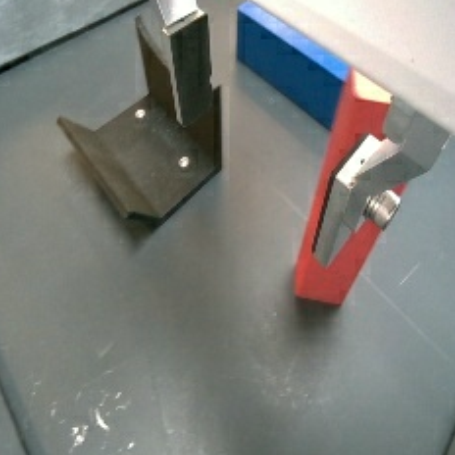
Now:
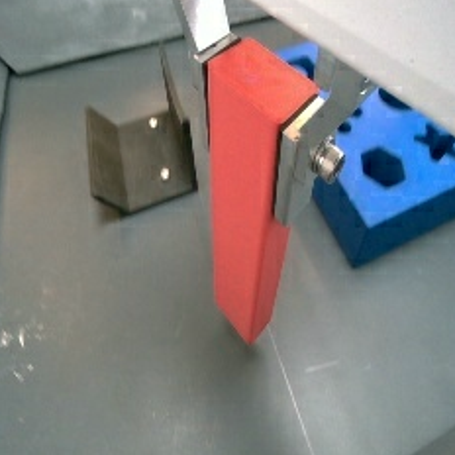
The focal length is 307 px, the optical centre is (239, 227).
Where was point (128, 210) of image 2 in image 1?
[160, 218]
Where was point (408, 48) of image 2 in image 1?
on the gripper
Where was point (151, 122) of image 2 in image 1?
[138, 114]
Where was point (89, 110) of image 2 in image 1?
[64, 122]
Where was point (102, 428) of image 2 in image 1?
[249, 453]
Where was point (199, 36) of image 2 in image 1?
moved
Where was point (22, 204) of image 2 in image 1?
[12, 270]
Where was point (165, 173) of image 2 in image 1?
[184, 162]
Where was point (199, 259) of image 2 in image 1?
[259, 235]
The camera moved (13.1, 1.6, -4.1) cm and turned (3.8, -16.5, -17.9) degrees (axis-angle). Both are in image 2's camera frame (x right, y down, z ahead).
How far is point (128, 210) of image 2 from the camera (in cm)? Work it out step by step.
In image 1: (160, 218)
Lens distortion: small
Corrected for the turn = (160, 218) rotated by (-3.8, 16.5, 17.9) degrees = (252, 229)
Parallax in x = 252 − 128 = 124 px
Pixels from centre = 252 − 239 = 13 px
Depth = (focal length × move right − pixels from centre × move ahead) ÷ parallax = (307 × 13.1 − 13 × (-4.1)) ÷ 124 = (4021.7 − (-53.3)) ÷ 124 = 4075 ÷ 124 = 32.9 cm
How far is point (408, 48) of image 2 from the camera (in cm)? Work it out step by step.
In image 1: it moves with the camera, so can't triangulate
Estimated depth ≈ 6.3 cm
